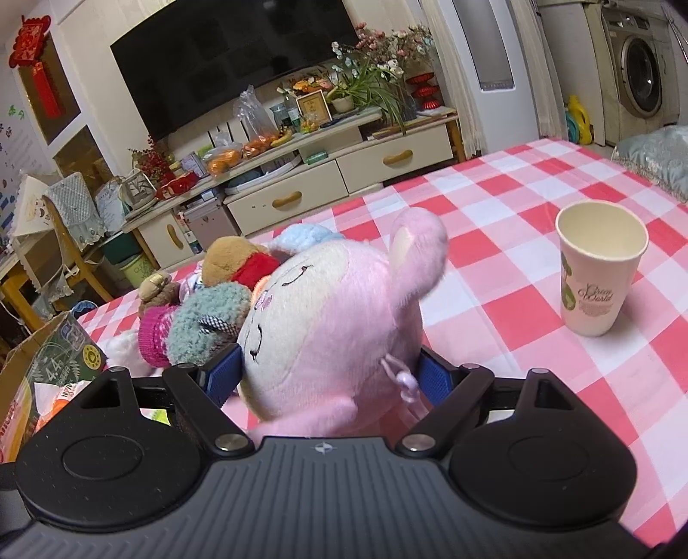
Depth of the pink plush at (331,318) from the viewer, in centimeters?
10.6
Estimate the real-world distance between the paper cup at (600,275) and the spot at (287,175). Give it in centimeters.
127.8
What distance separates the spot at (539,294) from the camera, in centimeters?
19.7
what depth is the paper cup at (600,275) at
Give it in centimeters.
12.5
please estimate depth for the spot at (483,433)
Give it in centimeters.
5.4
